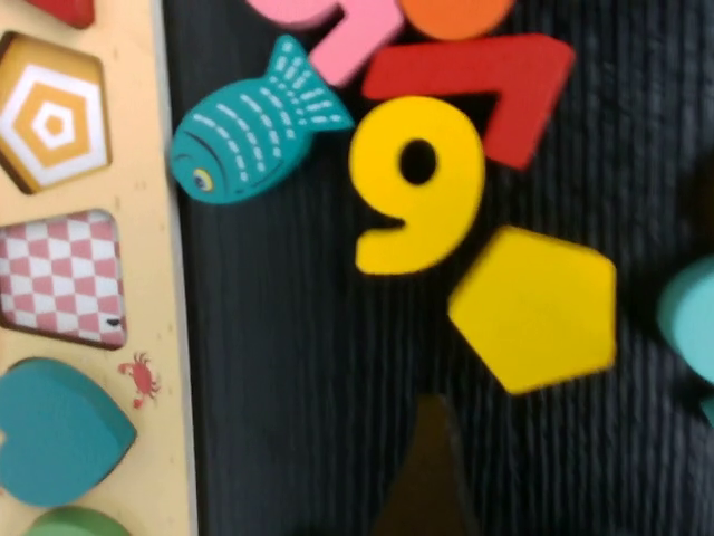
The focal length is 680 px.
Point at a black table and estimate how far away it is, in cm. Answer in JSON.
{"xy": [302, 367], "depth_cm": 16.5}
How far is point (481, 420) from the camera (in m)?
0.161
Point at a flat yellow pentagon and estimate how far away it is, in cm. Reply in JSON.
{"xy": [537, 306], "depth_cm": 14.3}
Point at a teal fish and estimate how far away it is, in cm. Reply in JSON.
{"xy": [250, 135], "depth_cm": 14.5}
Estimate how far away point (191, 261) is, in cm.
16.4
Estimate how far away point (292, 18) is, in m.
0.140
